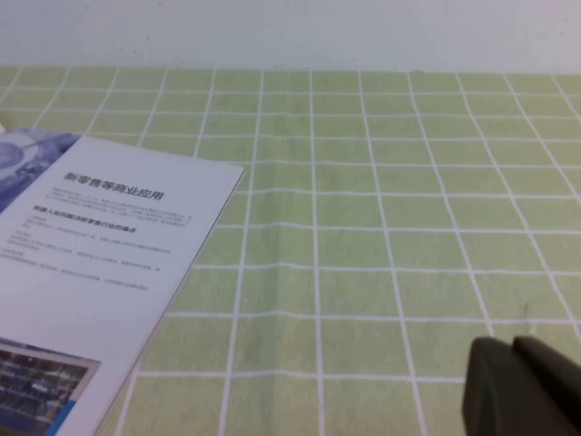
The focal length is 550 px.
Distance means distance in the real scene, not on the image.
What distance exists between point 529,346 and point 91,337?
0.816ft

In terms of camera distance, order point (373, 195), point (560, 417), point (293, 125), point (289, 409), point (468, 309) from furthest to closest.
point (293, 125), point (373, 195), point (468, 309), point (289, 409), point (560, 417)

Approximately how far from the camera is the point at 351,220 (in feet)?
1.262

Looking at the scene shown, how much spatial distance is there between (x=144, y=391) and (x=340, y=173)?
22.7 centimetres

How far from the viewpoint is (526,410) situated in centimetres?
8.4

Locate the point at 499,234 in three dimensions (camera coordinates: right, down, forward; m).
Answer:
(0.143, 0.003, 0.374)

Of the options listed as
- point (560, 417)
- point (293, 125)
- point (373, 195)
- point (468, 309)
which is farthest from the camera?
point (293, 125)

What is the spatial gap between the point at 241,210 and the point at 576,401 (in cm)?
31.7

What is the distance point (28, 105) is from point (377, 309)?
0.364 metres

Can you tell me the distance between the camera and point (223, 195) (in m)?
0.404

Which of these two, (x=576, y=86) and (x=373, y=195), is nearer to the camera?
(x=373, y=195)

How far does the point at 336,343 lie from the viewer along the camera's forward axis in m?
0.302

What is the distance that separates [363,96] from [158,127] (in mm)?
195

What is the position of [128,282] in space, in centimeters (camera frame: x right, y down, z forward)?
(-9.7, 3.1, 33.3)

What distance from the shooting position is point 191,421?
0.873 feet

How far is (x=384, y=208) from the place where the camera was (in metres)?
0.396

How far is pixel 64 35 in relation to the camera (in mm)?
543

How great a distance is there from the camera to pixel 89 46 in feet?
1.803

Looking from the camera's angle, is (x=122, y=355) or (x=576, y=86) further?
(x=576, y=86)

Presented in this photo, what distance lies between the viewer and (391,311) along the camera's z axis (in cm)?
32.1

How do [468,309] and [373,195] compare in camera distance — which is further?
[373,195]

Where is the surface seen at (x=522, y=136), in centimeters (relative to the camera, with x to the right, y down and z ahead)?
(19.8, -7.9, 47.1)

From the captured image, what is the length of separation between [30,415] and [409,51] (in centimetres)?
46.1
